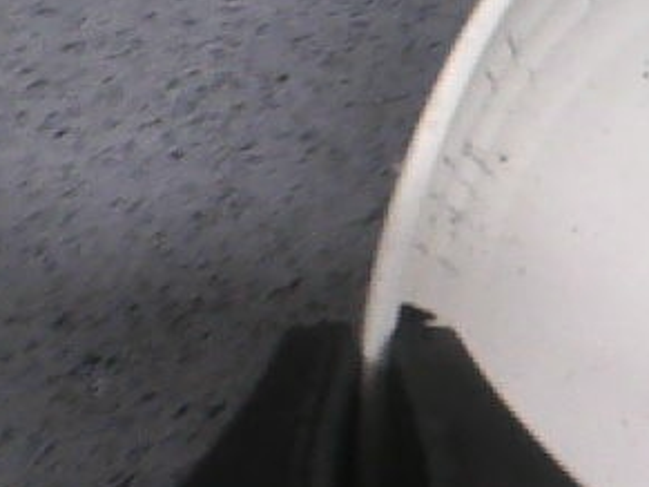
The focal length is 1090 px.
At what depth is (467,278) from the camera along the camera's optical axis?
15.8cm

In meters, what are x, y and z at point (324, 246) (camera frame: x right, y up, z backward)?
(0.000, -0.001, -0.253)

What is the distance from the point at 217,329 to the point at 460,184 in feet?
0.326

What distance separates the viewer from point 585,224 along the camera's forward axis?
0.552ft

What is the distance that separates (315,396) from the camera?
10.3 cm

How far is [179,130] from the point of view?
0.828ft

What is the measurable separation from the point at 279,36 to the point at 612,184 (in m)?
0.119

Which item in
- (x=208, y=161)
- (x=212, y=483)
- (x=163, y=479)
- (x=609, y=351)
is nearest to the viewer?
(x=212, y=483)

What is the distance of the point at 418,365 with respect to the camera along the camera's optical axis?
0.110m

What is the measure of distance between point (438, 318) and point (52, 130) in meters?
0.124

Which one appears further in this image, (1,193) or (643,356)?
(1,193)

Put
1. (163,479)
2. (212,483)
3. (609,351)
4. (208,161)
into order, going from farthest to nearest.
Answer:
(208,161), (163,479), (609,351), (212,483)

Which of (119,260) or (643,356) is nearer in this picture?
(643,356)

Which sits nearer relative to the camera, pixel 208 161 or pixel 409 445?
pixel 409 445

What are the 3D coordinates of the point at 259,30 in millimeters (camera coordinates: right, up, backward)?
(-16, 52, -265)

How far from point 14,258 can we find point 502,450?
0.538 ft

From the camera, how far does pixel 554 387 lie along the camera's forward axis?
6.53 inches

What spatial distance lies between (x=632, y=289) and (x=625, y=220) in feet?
0.036

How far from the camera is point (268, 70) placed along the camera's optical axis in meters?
0.263

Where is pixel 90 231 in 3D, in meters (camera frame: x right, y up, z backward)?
(-0.051, 0.003, -0.240)

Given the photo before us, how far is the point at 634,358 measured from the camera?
17.3 centimetres

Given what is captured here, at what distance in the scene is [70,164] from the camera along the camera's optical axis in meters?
0.244
